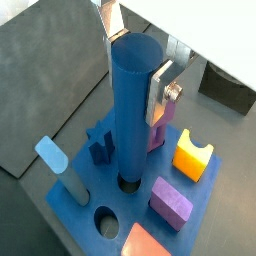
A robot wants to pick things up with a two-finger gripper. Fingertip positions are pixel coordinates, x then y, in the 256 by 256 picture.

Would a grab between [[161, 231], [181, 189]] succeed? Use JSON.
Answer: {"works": true}

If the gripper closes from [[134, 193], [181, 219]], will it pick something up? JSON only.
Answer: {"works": false, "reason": "finger_hits_object"}

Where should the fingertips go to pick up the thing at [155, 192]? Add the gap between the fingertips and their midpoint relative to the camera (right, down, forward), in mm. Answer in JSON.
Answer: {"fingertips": [[154, 173], [187, 246]], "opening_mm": 88, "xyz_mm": [66, 86, 232]}

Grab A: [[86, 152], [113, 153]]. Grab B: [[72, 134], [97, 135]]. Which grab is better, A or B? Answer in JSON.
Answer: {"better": "A", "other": "finger_hits_object"}

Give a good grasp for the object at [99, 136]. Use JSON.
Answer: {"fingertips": [[85, 153], [117, 137]]}

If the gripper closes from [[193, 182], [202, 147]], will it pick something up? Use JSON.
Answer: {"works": true}

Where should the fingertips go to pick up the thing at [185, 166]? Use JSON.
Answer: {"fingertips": [[167, 140], [215, 179]]}

